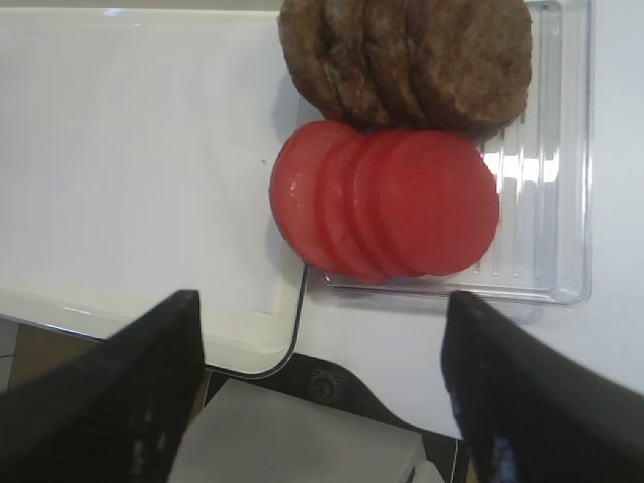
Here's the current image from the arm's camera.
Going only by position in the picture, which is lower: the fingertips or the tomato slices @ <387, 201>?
The fingertips.

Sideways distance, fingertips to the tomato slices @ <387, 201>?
33 mm to the right.

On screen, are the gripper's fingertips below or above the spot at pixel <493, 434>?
Above.

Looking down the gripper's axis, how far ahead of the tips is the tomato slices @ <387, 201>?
132 mm.

